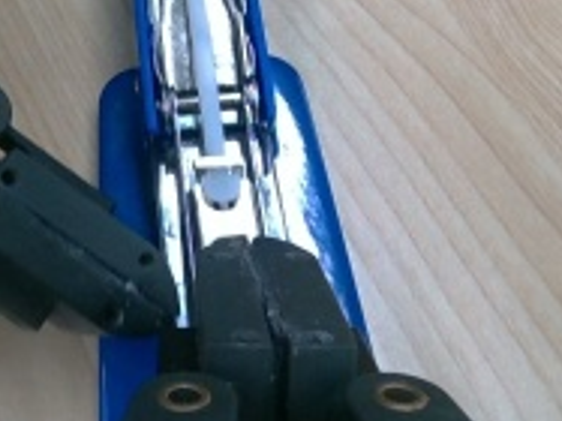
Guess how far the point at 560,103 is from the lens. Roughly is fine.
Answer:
approx. 18 cm
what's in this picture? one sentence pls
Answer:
A blue stapler with its top opened up lies on a light wood-grain surface, with black gripper fingers in front of it and another black robotic-looking part at the left.
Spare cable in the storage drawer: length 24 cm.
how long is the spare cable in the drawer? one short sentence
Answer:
The spare cable is 24 cm long.
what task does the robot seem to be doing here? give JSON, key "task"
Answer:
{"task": "working on an opened stapler, possibly loading staples"}
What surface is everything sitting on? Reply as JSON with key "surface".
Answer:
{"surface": "light wood-grain tabletop"}
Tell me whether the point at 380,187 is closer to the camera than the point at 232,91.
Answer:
no
